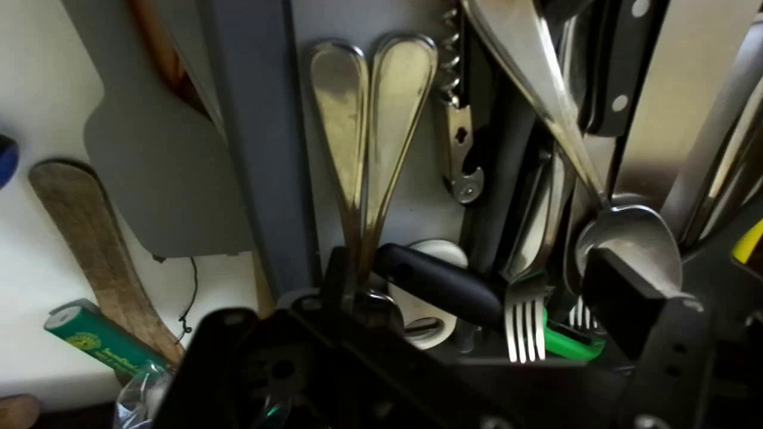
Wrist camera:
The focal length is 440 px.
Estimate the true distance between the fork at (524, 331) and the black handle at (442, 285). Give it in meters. 0.063m
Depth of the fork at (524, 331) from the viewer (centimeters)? 25.5cm
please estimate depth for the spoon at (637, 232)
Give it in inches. 9.0in
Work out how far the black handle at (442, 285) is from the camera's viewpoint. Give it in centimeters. 23.4cm
